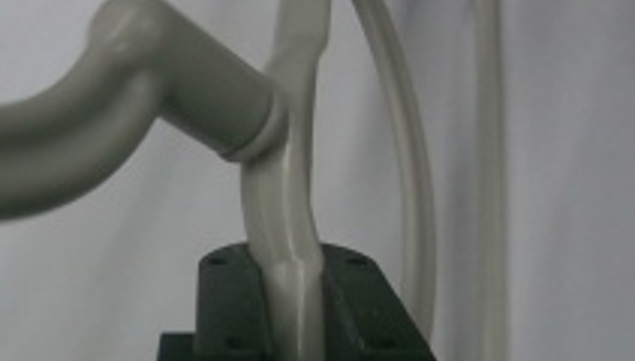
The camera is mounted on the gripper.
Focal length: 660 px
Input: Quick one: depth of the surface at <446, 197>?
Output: Along the camera's viewing axis, the surface at <446, 197> is 19.9 cm out.
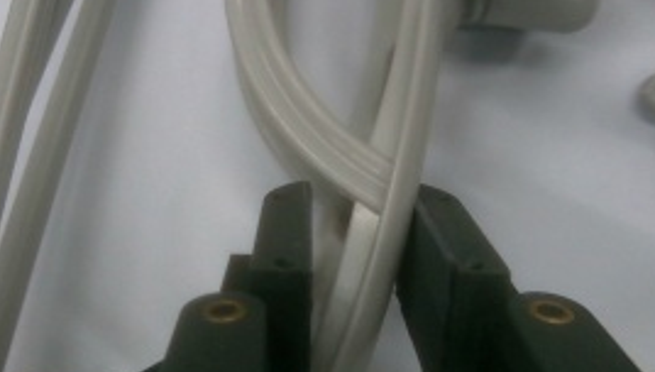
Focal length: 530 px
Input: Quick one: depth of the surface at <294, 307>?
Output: Along the camera's viewing axis, the surface at <294, 307> is 7.4 cm out.
